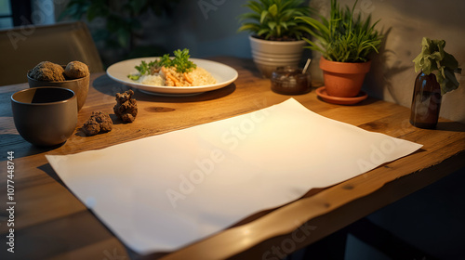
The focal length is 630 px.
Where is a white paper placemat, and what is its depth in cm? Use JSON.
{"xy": [219, 174], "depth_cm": 92.8}
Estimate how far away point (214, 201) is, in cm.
86.6
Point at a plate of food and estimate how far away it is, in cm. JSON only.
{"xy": [172, 74], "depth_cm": 123.0}
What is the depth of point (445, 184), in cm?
120.0
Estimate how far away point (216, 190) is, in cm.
89.0
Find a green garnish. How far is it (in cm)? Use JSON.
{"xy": [166, 63], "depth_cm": 125.3}
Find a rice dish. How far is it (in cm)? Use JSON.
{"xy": [178, 78], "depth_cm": 122.6}
